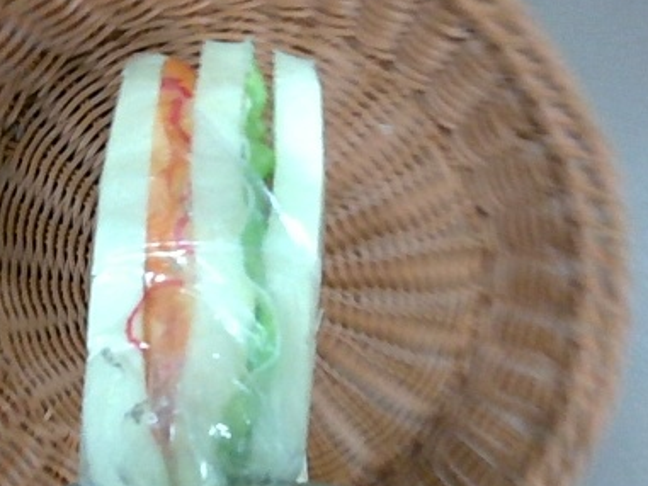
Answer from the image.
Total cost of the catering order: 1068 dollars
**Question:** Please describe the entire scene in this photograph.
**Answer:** A sandwich in clear plastic wrapping rests in a brown woven wicker basket. It has three pale layers of bread, with an orange and red filling on one side and a green filling on the other. A plain grey surface is visible beyond the rim of the basket.

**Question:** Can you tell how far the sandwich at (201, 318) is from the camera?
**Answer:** 110 millimetres

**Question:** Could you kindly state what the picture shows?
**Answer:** The picture shows a layered sandwich in clear plastic wrap lying inside a brown wicker basket.

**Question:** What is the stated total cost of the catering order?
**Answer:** 1068 dollars

